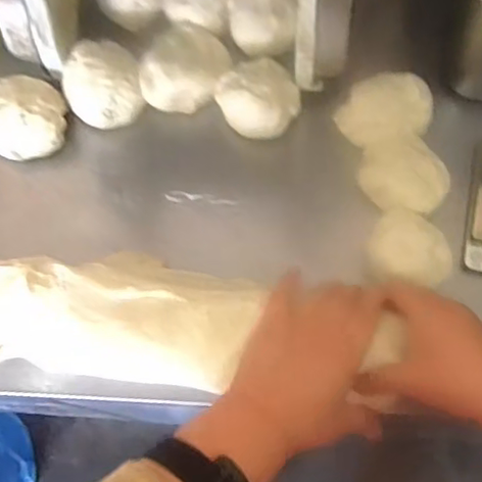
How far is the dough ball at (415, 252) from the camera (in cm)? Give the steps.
Edge pixels: (366, 251), (451, 251)
Real size ≈ 7.0 cm
Size in pixels = 451 - 366 = 85 px
Focal length ≈ 620 px
Distance = focal length × real size / size in pixels = 620 × 7.0 / 85 = 51.1 cm
